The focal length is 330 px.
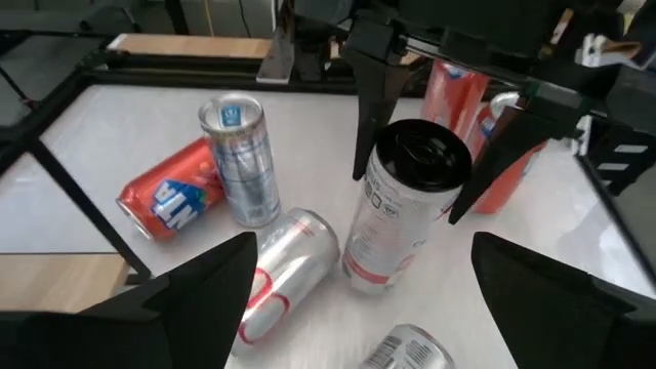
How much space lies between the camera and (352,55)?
0.559 ft

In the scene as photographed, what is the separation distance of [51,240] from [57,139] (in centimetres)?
17.4

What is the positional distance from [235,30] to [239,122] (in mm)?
2293

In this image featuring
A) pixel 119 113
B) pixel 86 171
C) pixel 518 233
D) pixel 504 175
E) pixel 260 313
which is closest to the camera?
pixel 260 313

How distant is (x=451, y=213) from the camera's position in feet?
0.614

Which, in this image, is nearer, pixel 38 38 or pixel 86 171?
pixel 86 171

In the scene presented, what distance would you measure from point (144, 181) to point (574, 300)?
0.334 m

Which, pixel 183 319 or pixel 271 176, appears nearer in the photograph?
pixel 183 319

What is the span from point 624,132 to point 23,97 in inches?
104.49

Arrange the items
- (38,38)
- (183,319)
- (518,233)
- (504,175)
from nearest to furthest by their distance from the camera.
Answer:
(183,319)
(504,175)
(518,233)
(38,38)

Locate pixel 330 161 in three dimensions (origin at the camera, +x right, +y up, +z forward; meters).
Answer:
(0.000, 0.034, 0.424)

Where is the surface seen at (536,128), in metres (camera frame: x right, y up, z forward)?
(0.092, 0.026, 0.147)

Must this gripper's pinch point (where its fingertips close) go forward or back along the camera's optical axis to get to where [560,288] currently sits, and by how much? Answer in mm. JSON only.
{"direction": "back", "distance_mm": 40}

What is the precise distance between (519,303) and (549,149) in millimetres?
446

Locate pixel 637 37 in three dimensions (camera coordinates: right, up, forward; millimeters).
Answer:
(773, 380, 831)

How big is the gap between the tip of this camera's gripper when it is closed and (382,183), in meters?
0.075

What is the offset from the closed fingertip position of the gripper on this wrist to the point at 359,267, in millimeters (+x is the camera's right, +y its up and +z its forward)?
(12, -42, 148)

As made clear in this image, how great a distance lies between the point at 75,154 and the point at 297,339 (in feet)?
1.236

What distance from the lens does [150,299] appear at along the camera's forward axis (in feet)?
0.205

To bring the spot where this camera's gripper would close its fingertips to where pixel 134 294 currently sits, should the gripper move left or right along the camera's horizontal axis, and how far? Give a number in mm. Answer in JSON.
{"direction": "left", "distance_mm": 49}

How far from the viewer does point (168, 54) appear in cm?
56.5

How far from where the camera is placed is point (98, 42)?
2.378 metres

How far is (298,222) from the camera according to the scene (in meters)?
0.285

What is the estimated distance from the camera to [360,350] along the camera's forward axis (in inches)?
10.95

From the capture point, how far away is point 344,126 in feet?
1.537

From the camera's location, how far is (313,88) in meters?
0.514

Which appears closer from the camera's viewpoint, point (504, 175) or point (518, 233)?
point (504, 175)
